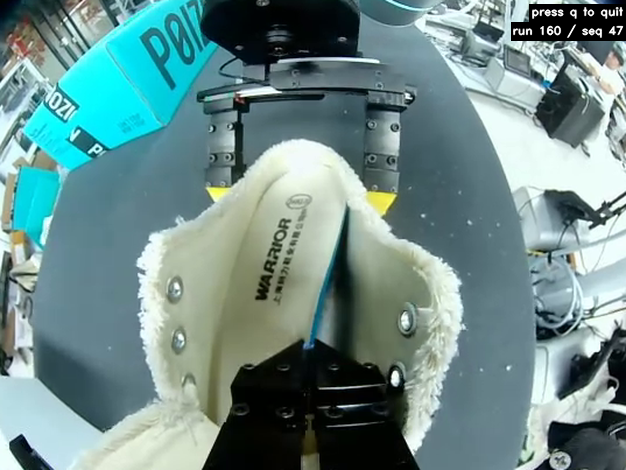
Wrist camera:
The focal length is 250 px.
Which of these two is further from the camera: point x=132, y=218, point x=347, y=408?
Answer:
Point x=132, y=218.
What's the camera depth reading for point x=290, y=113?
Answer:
23.7 centimeters.
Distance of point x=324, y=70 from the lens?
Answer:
11.4 centimeters.
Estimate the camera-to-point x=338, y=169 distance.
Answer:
14.3 centimeters.
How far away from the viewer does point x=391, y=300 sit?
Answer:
8.1 centimeters.
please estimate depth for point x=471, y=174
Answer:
19.1 centimeters.
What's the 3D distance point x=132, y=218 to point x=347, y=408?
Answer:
26.7 centimeters.
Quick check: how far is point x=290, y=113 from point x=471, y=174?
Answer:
18.9 centimeters.
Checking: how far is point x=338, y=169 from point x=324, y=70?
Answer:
6.0 centimeters.
